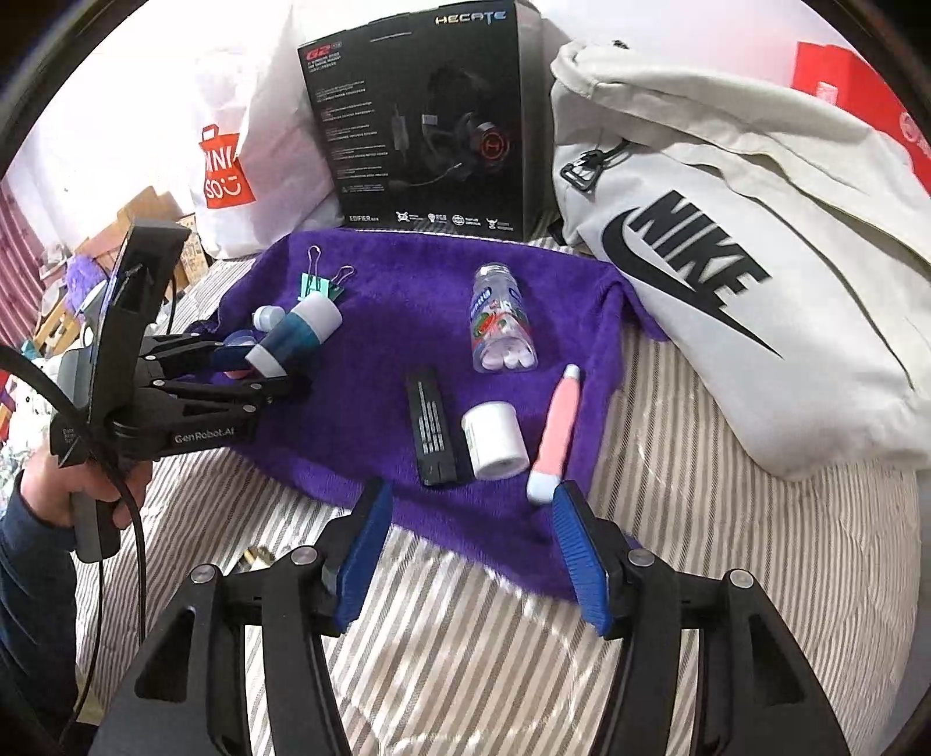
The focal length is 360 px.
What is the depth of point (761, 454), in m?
0.162
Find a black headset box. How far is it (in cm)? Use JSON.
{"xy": [425, 117], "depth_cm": 23.1}
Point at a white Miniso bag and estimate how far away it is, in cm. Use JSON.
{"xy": [233, 146], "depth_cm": 22.0}
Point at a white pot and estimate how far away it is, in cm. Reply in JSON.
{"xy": [495, 439], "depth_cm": 16.9}
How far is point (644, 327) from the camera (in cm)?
23.0
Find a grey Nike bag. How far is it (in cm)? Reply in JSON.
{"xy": [728, 233], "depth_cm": 13.7}
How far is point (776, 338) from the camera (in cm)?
12.7
